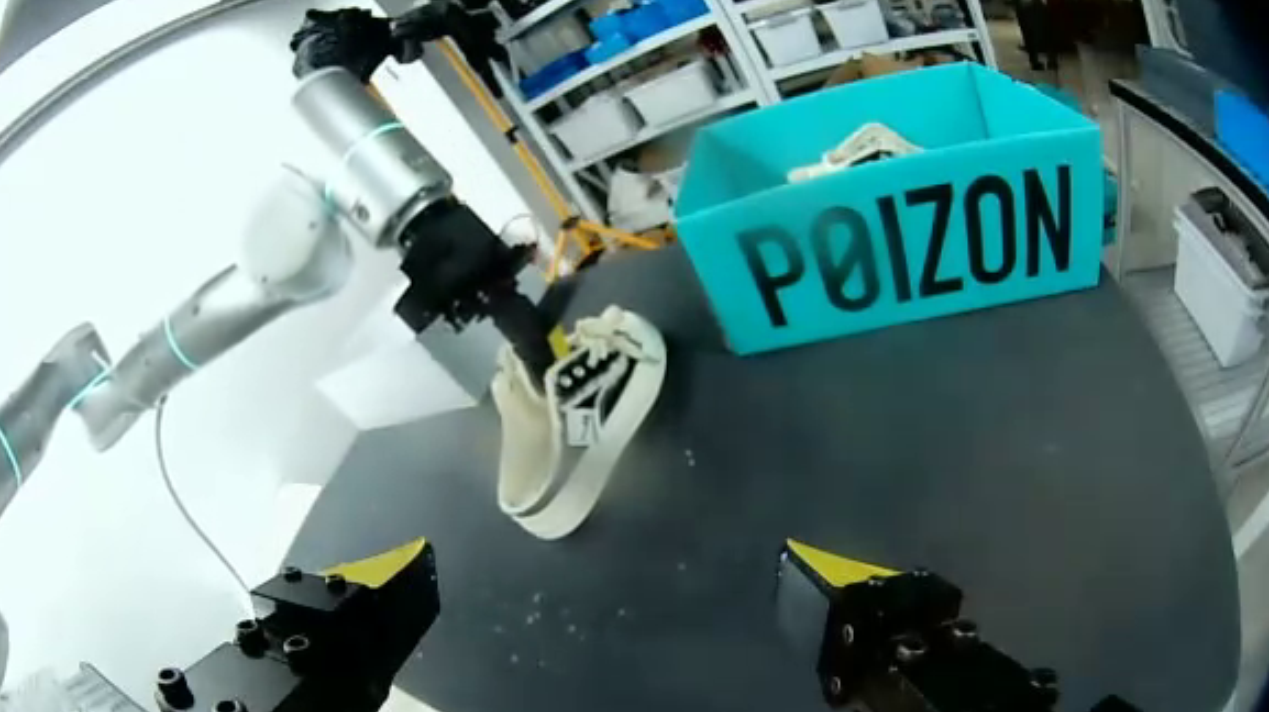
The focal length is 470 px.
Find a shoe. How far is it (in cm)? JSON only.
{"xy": [570, 434], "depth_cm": 40.6}
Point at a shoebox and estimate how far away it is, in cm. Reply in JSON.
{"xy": [975, 220], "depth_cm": 26.3}
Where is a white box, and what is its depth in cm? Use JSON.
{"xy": [682, 93], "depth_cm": 185.9}
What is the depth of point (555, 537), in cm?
40.1
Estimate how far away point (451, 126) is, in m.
2.059
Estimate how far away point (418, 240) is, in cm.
34.9
